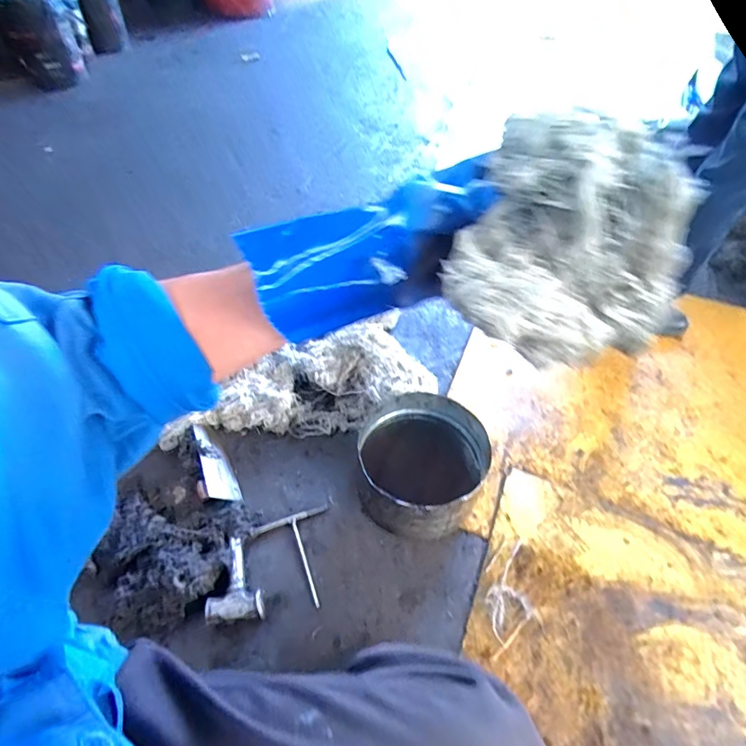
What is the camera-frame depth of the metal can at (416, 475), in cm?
89.3
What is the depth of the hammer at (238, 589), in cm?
79.4
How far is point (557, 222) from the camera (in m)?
0.20
